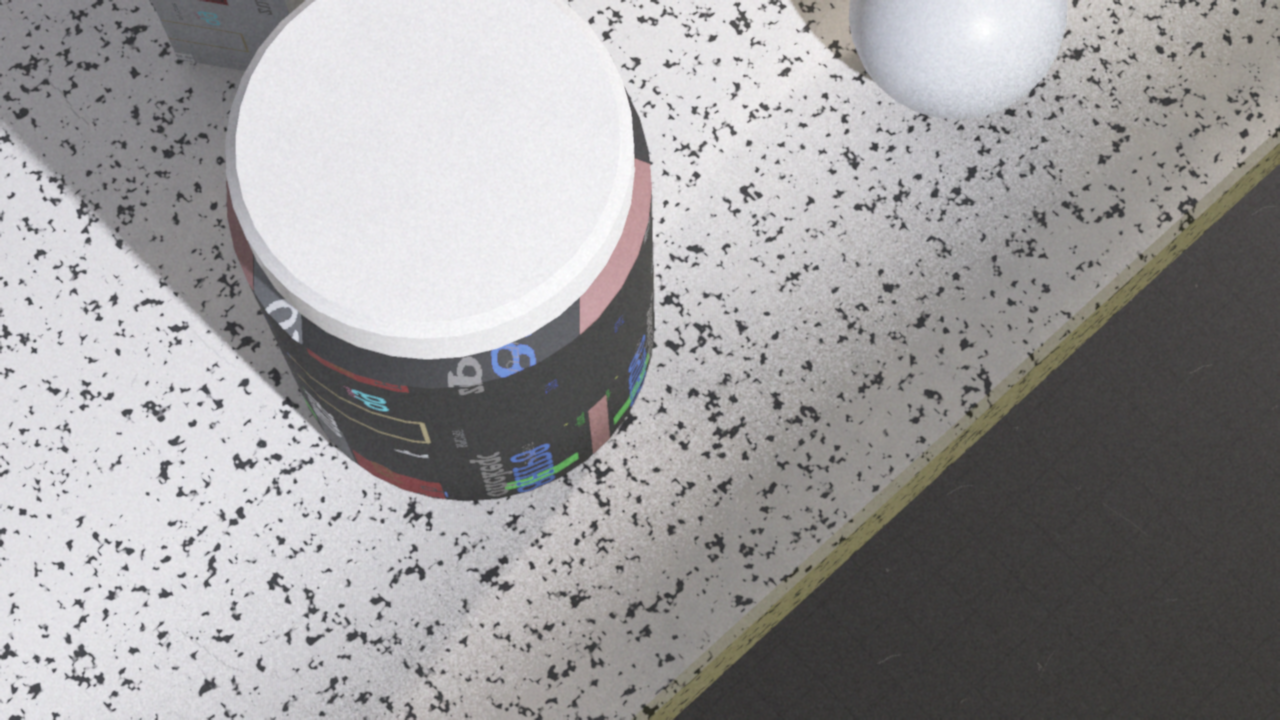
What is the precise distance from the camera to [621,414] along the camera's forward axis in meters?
0.495

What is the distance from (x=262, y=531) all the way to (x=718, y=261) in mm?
105

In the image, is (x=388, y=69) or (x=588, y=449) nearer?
(x=388, y=69)

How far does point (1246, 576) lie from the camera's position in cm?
115.1

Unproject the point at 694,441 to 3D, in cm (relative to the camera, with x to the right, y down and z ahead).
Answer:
(1.1, 1.6, 50.6)

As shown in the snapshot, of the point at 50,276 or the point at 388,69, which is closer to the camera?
the point at 388,69

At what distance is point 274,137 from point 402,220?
2.5cm

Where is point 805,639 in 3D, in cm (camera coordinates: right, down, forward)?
(7.3, 12.4, 114.5)

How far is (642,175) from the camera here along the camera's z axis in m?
0.433

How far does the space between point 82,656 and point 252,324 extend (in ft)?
0.240

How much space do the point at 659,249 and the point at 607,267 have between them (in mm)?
92

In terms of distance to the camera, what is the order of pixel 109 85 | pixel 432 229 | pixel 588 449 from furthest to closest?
pixel 109 85, pixel 588 449, pixel 432 229

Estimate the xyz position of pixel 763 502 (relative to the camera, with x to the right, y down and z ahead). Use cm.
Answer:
(2.4, 2.8, 50.2)

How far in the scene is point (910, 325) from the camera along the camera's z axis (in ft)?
1.681

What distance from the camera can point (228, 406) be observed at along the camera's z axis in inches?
20.05

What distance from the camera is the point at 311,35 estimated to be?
16.58 inches

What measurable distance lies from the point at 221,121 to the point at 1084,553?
70.2cm

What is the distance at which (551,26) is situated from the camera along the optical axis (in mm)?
421

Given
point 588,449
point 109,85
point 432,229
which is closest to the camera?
point 432,229

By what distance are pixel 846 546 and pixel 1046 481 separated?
2.195 feet

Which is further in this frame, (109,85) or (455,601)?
(109,85)

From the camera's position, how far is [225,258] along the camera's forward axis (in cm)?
51.8

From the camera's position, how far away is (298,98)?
418 mm
